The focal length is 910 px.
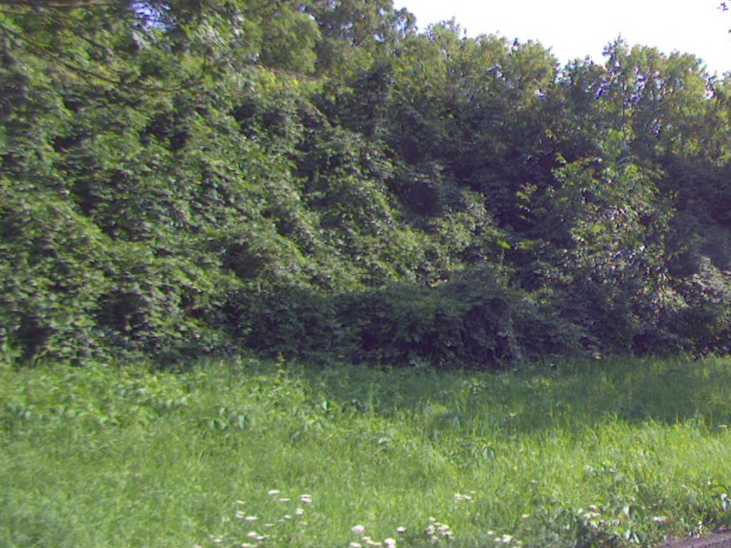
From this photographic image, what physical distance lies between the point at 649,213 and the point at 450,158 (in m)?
4.16

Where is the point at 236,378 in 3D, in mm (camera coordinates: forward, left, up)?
(9043, 1188, -961)

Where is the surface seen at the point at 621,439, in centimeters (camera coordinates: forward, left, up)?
(727, -211, -132)

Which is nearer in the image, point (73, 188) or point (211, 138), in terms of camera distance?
point (73, 188)

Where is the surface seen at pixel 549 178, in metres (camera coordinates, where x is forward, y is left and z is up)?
(17.34, -3.54, 1.79)

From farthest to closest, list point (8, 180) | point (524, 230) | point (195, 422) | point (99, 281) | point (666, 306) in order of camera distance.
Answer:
point (524, 230) > point (666, 306) > point (8, 180) > point (99, 281) > point (195, 422)

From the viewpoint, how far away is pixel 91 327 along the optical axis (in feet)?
33.1

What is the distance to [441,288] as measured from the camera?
12.6 metres

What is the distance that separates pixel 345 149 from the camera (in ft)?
53.2

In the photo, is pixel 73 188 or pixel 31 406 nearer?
pixel 31 406

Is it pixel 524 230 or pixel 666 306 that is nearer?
pixel 666 306

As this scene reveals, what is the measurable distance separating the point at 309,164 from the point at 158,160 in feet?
10.2

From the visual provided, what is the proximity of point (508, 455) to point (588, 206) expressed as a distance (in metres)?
10.2

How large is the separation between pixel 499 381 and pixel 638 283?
4671 mm

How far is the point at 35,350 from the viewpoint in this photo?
32.4 ft

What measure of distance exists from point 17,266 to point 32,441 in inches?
154

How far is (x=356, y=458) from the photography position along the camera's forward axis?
6.71m

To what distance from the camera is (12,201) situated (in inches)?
479

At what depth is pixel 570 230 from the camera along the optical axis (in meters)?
15.3

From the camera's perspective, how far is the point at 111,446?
707 cm

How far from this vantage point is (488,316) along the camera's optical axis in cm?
1209

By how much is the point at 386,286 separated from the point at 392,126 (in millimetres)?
6361

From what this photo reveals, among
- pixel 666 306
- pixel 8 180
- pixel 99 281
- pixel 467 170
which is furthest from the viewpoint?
pixel 467 170
